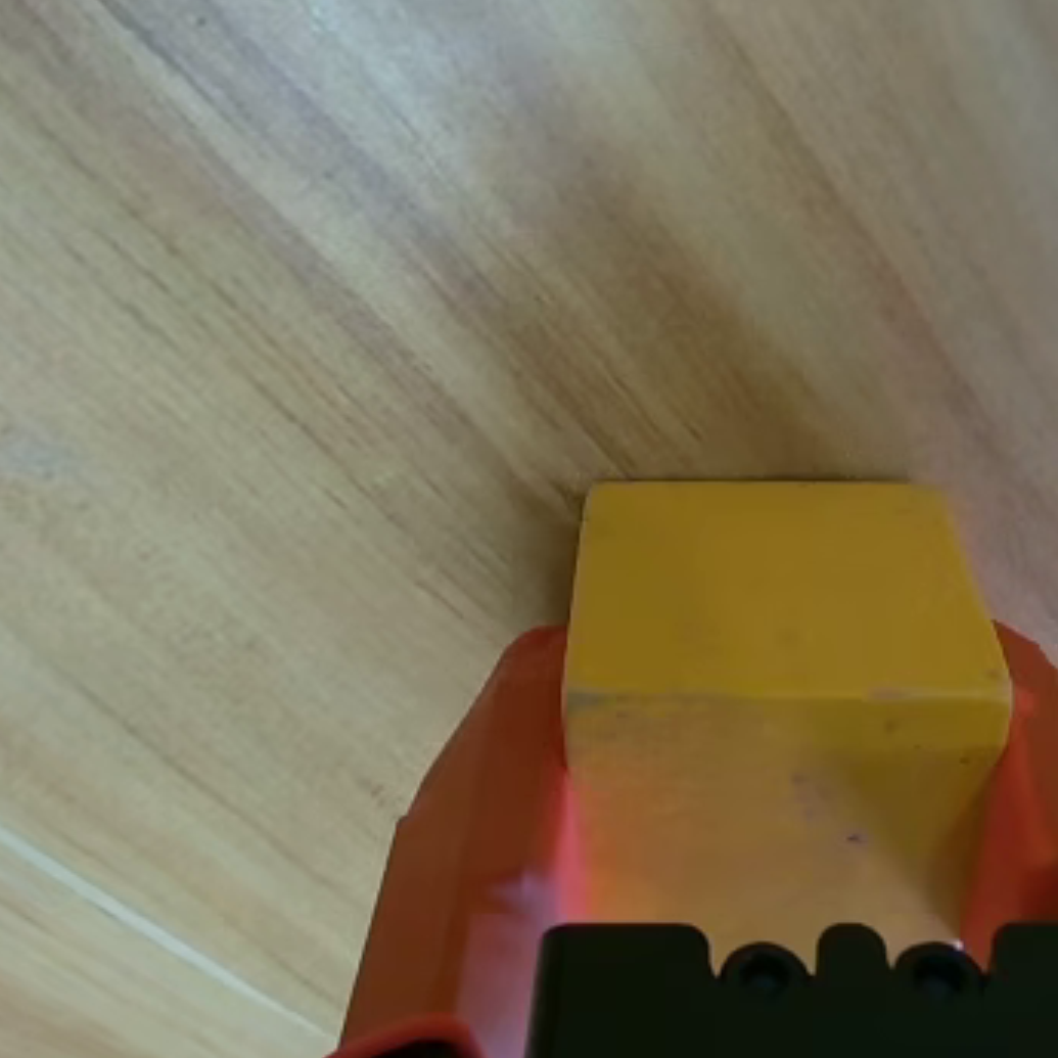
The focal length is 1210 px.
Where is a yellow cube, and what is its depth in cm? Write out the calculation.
Location: (786, 676)
Edge pixels: (565, 720), (1007, 720)
Span in pixels = 1007 - 565 = 442 px
True span: about 4.1 cm
Distance = focal length * true span / span in pixels = 1210 * 4.1 / 442 = 11.2 cm
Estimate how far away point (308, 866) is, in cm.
17.1
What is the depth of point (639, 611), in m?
0.118
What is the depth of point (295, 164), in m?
0.116
